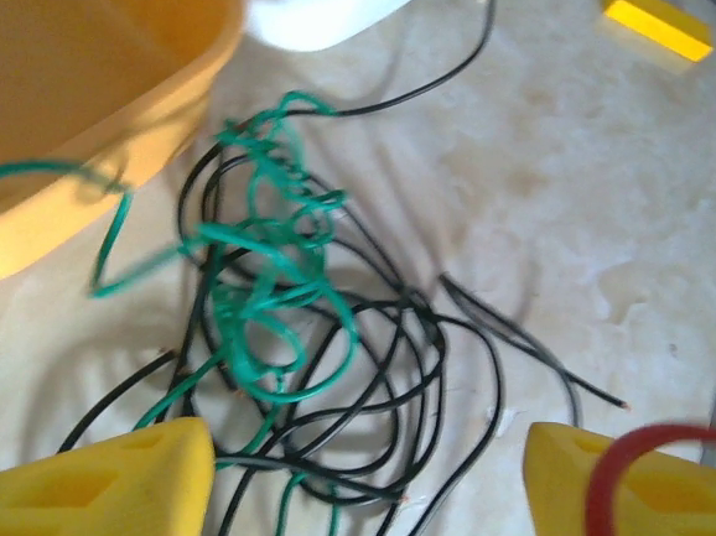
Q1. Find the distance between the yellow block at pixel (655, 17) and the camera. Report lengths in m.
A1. approximately 0.361 metres

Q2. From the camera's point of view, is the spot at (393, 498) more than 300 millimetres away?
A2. no

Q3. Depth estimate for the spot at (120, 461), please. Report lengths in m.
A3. approximately 0.074 metres

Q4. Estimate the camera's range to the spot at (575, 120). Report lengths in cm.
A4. approximately 30.7 centimetres

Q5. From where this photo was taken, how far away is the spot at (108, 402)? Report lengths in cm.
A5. approximately 16.4 centimetres

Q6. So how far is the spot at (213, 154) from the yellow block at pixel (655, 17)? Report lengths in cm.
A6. approximately 35.8 centimetres

